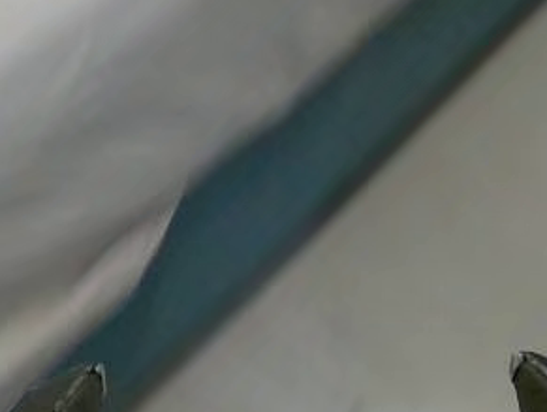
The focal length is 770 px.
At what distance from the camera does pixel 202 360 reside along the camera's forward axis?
0.876 meters

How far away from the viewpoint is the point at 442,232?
0.897m

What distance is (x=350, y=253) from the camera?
2.958 ft

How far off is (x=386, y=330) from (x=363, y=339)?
2.7 cm

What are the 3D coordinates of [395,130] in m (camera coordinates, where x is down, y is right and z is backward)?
(-0.088, 0.144, -0.924)

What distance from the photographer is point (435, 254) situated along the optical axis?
34.80 inches

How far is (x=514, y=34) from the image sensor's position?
3.445 feet

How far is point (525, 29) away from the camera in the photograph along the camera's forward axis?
1.054 meters

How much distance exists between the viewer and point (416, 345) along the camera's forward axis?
834 mm

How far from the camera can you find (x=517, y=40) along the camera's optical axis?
1.044 m

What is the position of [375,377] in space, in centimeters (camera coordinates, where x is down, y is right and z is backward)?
(18.6, 10.9, -82.7)

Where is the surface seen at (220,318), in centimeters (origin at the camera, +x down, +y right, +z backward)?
(13.1, -6.1, -88.5)

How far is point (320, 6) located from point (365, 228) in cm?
35.3

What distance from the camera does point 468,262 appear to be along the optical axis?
87.2 cm

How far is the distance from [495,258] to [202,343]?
0.346 metres
